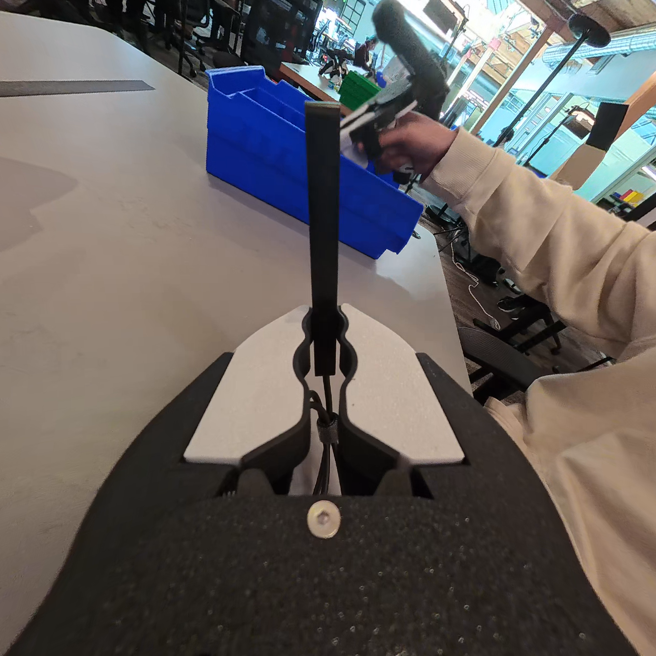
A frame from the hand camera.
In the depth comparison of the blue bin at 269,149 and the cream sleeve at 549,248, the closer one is the blue bin.
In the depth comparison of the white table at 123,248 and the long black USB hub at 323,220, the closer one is the long black USB hub.
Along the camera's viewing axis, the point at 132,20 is 248.5 centimeters out.
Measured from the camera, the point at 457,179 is 39.9 centimeters away.
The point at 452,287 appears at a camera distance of 245.3 centimeters.
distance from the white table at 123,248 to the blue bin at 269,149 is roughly 20.1 centimeters
